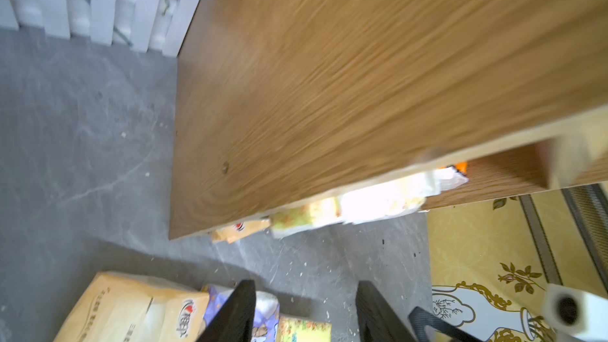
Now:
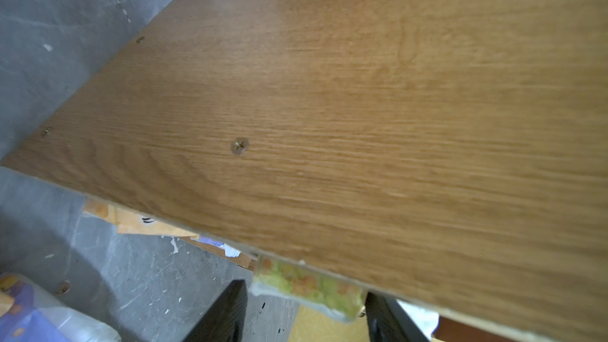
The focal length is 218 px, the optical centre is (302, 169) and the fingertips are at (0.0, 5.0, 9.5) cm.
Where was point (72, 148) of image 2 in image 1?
[181, 215]
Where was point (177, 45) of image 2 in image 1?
[188, 124]
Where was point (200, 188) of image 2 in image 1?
[221, 202]
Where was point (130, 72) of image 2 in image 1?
[181, 157]
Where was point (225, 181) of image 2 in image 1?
[226, 192]
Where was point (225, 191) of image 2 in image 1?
[229, 196]
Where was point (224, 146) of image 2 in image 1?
[221, 172]
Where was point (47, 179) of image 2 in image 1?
[182, 235]
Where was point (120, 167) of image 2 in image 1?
[197, 212]
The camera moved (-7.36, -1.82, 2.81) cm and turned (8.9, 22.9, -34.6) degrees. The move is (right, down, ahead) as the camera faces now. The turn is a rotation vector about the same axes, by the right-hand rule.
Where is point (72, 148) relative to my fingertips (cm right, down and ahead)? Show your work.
Match in image 1: (181, 215)
Lens distortion: small, but non-square pixels can throw off triangulation
Depth by eye: about 12.3 cm
Right of the camera = (x - centre x) * depth / focal length = (72 - 302) * 12.3 / 218 = -13.0 cm
Down from the camera = (y - centre y) * depth / focal length = (148 - 169) * 12.3 / 218 = -1.2 cm
Offset = (right, down, depth) - fingertips = (-13.0, -1.2, 12.3) - (0.0, 5.0, 9.5) = (-13.0, -6.2, 2.8) cm
Between the fingers? no
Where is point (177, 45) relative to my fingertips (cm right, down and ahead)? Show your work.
Match in image 1: (188, 124)
Lens distortion: small
Without the rotation = (188, 124) rotated by (-8.9, -22.9, 34.6) degrees = (113, 47)
Parallax in x = 113 - 177 = -64 px
Pixels from centre = 113 - 302 = -189 px
Depth = (focal length * move right - pixels from centre * move ahead) / parallax = (218 * (-7.36) - (-189) * 2.81) / (-64) = (-1604.48 - (-531.09)) / (-64) = -1073.39 / (-64) = 16.8 cm
Right of the camera: about -9.7 cm
Down from the camera: about -9.0 cm
Offset = (right, down, depth) - fingertips = (-9.7, -9.0, 16.8) - (0.0, 5.0, 9.5) = (-9.7, -14.0, 7.3) cm
Between the fingers? no
